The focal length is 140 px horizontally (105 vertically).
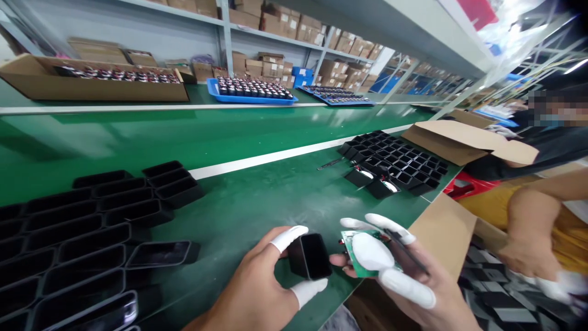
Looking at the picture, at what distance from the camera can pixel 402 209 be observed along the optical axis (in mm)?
369

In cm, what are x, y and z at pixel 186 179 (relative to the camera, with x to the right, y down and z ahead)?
(-18.7, 3.7, 25.6)

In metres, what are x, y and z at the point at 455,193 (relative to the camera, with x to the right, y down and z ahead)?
(1.821, 0.428, 1.592)

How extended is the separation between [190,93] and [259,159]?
613 mm

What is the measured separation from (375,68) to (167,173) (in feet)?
18.343

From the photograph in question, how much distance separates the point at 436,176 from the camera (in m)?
0.431

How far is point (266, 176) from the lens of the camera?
0.356 metres

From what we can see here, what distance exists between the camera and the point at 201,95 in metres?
0.668

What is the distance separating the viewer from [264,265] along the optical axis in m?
0.144

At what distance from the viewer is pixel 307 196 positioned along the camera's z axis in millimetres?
336

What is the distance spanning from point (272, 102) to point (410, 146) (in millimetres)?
672

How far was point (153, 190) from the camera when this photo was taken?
22.6 centimetres

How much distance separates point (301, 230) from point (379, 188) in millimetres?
305

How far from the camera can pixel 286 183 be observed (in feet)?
1.166

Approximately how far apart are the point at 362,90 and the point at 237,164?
17.747ft

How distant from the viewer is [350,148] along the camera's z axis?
468 millimetres

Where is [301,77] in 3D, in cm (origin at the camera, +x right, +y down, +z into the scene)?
(20.1, -238.5, 298.5)

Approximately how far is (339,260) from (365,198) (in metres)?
0.256
